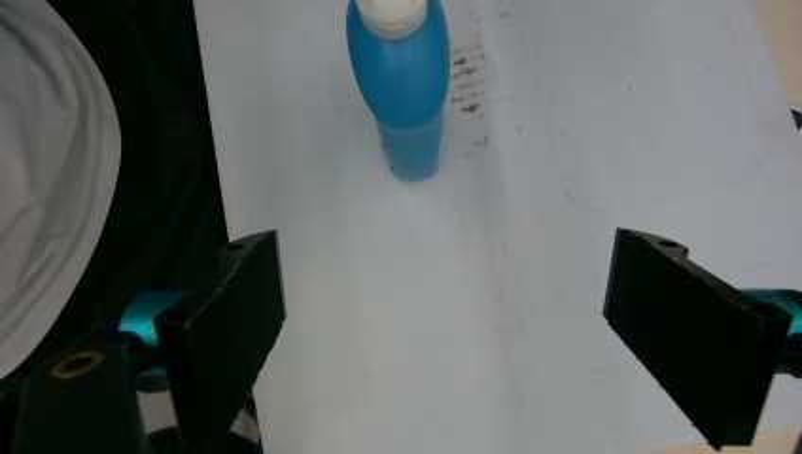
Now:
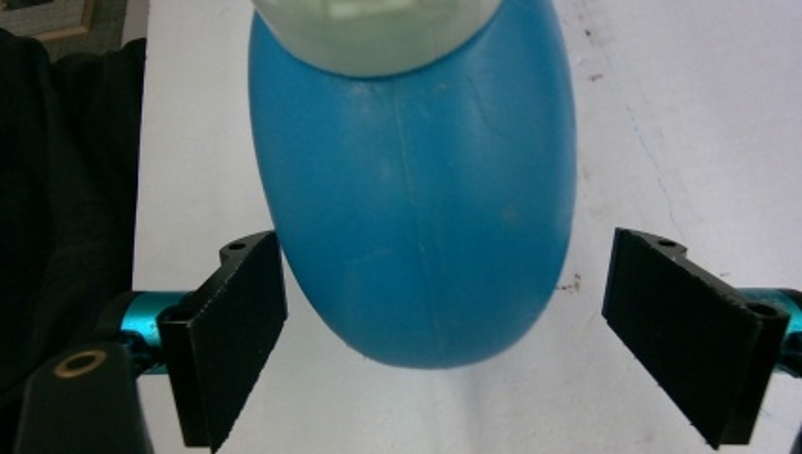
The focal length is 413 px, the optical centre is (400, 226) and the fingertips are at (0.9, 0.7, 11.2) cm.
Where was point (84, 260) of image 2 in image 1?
[184, 141]
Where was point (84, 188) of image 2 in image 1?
[172, 93]
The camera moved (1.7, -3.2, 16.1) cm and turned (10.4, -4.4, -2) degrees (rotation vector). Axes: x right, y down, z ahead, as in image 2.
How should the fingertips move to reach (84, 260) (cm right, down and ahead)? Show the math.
Match in image 1: (184, 141)
Lens distortion: small
With the camera's turn undone = (184, 141) rotated by (-10.4, 4.4, 2) degrees = (229, 212)
Disparity in x = 229 - 84 = 145 px
Pixels from centre = 229 - 400 = -171 px
Depth = (focal length × move right - pixels from centre × move ahead) / disparity = (413 × 1.7 - (-171) × 16.1) / 145 = (702.1 - (-2753.1)) / 145 = 3455.2 / 145 = 23.8 cm
Right of the camera ≈ -18.5 cm
Down from the camera ≈ 2.0 cm
From the fingertips = (right, down, depth) - fingertips = (-18.5, 2.0, 23.8) - (0.9, 0.7, 11.2) = (-19.4, 1.3, 12.6) cm
Is that point where the fingertips would close? no
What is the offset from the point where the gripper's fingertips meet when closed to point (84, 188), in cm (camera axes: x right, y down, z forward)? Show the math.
Match in image 1: (172, 93)
Lens distortion: small
With the camera's turn undone = (172, 93) rotated by (-10.4, 4.4, 2) degrees = (223, 169)
Disparity in x = 223 - 84 = 139 px
Pixels from centre = 223 - 400 = -177 px
Depth = (focal length × move right - pixels from centre × move ahead) / disparity = (413 × 1.7 - (-177) × 16.1) / 139 = (702.1 - (-2849.7)) / 139 = 3551.8 / 139 = 25.6 cm
Right of the camera ≈ -19.9 cm
Down from the camera ≈ -2.4 cm
From the fingertips = (right, down, depth) - fingertips = (-19.9, -2.4, 25.6) - (0.9, 0.7, 11.2) = (-20.8, -3.1, 14.4) cm
Is that point where the fingertips would close? no
